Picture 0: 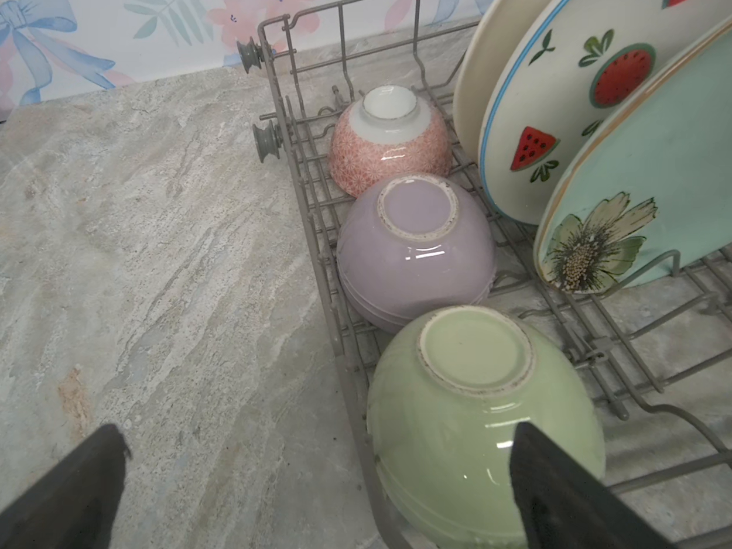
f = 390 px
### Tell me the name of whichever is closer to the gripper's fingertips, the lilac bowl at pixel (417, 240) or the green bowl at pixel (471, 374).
the green bowl

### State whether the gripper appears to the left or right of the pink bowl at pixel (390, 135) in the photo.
left

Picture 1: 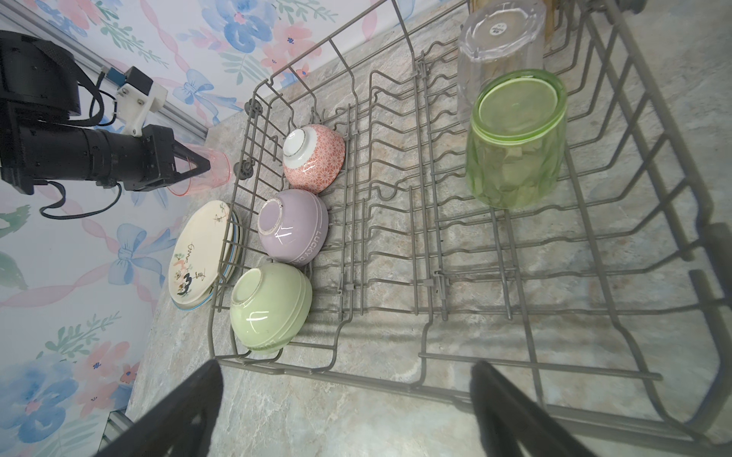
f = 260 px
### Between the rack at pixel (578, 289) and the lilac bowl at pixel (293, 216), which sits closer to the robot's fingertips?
the rack

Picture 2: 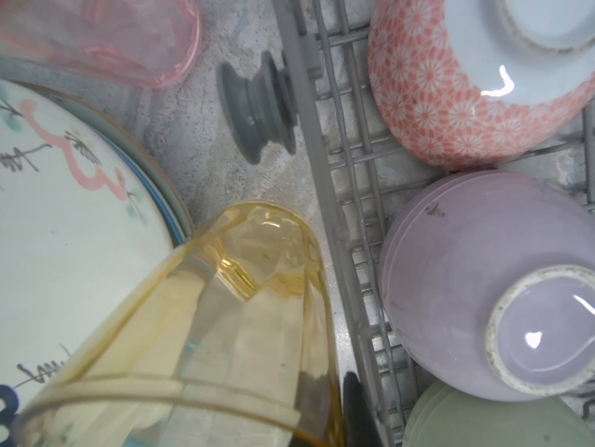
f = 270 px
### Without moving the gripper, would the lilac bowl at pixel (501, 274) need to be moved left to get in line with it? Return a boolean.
true

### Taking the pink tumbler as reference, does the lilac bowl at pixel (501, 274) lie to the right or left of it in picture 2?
right

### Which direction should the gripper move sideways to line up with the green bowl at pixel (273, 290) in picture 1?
left

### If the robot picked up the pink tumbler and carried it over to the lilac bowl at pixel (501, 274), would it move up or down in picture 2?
down

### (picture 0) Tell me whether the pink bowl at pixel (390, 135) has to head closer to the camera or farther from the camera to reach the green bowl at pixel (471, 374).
closer

